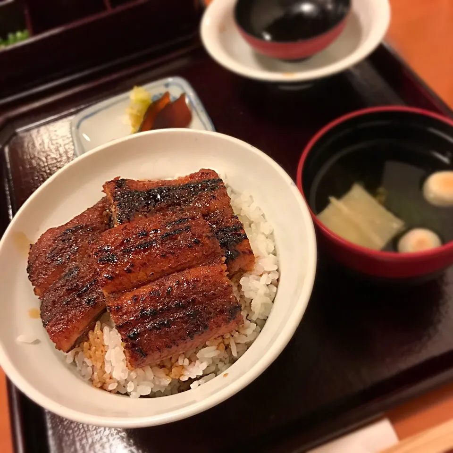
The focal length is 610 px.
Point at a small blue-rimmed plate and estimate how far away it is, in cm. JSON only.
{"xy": [116, 116], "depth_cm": 42.5}
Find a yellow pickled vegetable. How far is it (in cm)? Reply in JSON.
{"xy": [138, 107], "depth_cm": 41.0}
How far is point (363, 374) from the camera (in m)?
0.312
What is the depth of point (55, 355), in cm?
30.2
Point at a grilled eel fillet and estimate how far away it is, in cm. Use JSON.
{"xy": [187, 197], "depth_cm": 31.4}
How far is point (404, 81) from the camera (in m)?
0.402
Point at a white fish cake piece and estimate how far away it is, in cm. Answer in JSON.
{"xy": [418, 241], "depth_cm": 32.7}
